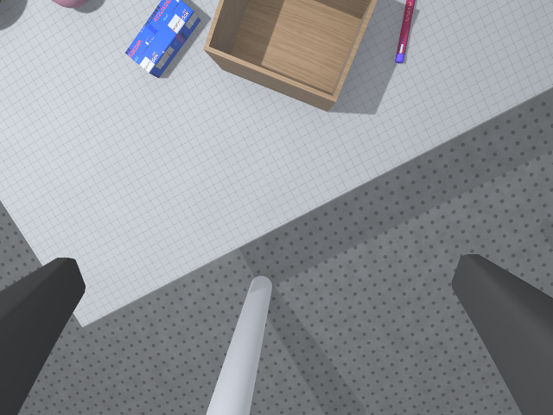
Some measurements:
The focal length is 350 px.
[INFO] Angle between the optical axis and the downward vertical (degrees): 10°
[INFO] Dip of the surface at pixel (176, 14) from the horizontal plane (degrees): 0°
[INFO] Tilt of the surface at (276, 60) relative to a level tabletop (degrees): 0°
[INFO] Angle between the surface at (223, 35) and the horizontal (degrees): 90°
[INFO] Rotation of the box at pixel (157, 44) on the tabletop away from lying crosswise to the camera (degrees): 50°
